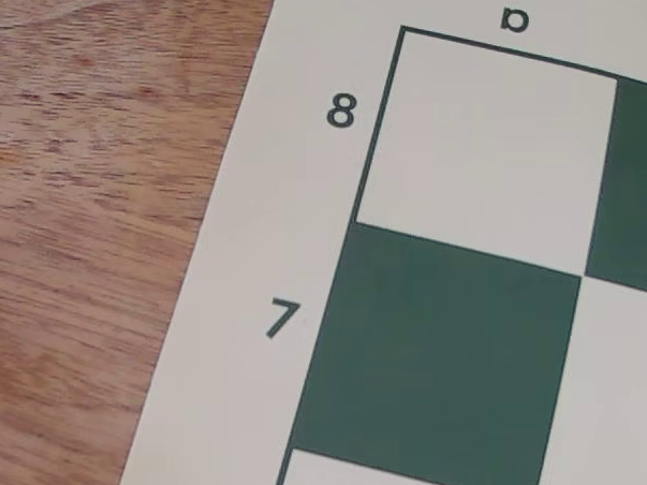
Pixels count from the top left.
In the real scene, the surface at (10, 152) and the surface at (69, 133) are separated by 0.010 m, point to point.
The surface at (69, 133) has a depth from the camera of 0.215 m.
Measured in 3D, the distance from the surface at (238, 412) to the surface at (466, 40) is 0.074 m.
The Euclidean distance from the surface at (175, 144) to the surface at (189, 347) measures 0.035 m.
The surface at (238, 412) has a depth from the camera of 0.194 m.
